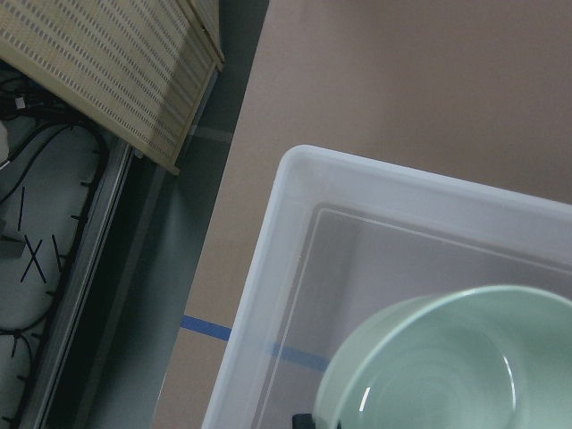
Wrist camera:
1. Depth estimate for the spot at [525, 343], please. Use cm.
21.0 cm
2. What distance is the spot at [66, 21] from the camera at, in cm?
73.3 cm
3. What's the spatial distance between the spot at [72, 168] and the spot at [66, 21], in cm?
62.6 cm
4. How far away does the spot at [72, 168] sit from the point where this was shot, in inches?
49.8 in
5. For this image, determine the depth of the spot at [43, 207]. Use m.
1.261 m
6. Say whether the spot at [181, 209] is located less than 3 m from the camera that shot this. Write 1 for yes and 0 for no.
1
